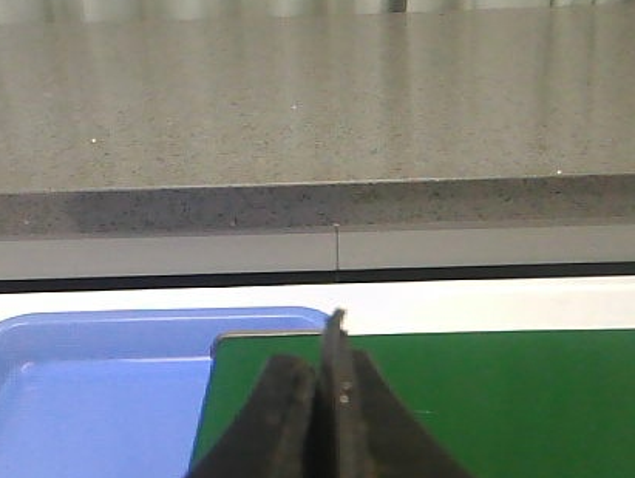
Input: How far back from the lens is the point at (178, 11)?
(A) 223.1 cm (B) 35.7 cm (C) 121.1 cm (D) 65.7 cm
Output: (C)
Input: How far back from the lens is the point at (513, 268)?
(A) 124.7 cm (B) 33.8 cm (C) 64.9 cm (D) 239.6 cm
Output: (C)
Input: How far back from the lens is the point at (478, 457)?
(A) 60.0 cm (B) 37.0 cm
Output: (B)
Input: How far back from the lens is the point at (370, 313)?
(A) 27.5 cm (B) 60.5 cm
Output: (B)
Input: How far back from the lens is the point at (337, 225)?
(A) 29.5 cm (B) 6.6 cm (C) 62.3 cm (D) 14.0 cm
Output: (C)
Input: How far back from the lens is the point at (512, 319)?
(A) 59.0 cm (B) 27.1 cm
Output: (A)
